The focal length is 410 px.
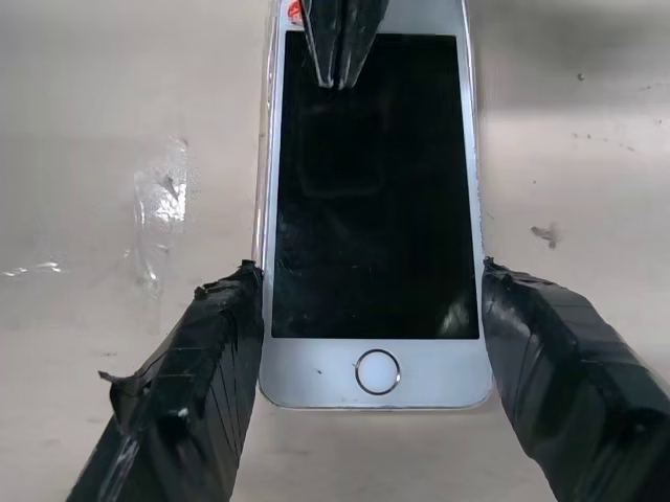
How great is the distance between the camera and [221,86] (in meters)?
0.12

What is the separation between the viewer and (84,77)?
11.9 centimetres

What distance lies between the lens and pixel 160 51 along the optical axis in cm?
12.1

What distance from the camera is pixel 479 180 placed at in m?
0.12

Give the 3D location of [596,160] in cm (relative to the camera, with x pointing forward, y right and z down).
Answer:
(12.0, 7.8, -2.6)

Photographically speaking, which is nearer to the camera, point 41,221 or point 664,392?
point 664,392

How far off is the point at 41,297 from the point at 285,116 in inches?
3.23

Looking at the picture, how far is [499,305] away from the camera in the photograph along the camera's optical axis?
0.09 metres

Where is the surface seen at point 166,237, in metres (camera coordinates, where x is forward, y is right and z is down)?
(0.114, -0.045, -0.003)

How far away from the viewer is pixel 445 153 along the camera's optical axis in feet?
0.36

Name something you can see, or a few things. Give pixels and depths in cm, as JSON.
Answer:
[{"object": "white smartphone", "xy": [372, 189], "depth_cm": 10.7}]

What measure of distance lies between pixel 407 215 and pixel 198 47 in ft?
0.26

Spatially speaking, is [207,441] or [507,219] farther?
[507,219]

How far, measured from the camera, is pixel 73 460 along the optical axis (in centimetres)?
10.3

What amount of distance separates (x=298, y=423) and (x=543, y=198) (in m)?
0.09

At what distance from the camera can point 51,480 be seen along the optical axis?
102 mm

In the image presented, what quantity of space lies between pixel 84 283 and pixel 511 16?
0.15 meters
